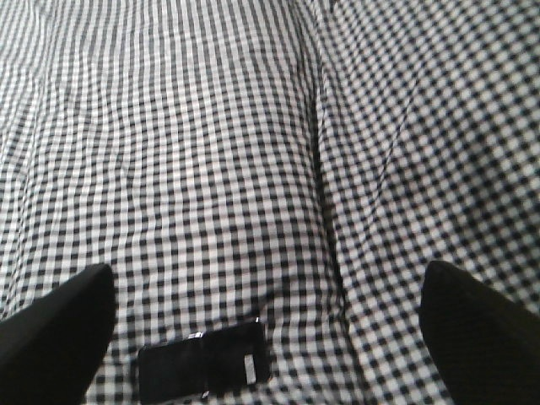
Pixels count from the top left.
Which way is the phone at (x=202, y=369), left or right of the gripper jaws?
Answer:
Left.
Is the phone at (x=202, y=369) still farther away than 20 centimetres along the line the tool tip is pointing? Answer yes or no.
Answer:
Yes.
